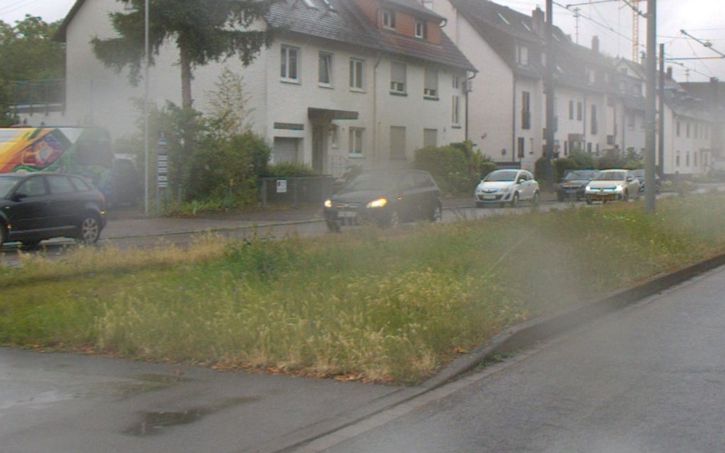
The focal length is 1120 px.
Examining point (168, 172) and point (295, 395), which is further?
point (168, 172)

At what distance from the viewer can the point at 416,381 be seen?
24.9ft

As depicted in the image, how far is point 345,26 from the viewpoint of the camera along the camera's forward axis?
159ft

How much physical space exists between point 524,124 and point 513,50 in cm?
441

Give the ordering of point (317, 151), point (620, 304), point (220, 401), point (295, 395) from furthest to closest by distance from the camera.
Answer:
point (317, 151)
point (620, 304)
point (220, 401)
point (295, 395)

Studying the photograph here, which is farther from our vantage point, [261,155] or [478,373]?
[261,155]

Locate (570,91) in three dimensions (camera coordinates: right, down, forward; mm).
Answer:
(14680, -9051, 78328)

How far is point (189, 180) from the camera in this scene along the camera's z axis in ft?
113

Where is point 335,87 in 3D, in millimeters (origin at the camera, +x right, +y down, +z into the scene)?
(-1156, -5608, 47245)

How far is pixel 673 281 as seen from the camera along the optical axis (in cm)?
1428

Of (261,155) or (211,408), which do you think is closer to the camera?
(211,408)

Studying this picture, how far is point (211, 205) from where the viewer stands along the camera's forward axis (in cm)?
3455

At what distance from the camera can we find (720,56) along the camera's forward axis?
46112mm

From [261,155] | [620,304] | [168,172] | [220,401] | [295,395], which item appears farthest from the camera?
[261,155]

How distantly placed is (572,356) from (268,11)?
3011 cm

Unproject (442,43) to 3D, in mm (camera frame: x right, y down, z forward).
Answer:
(4220, -9259, 58886)

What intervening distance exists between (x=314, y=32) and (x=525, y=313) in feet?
119

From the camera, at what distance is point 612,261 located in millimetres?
12925

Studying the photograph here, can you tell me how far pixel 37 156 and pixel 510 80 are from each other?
133 ft

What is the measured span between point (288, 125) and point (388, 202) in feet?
57.4

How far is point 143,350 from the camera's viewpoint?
8.71m

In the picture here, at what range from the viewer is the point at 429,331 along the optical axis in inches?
337

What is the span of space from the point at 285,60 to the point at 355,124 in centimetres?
615
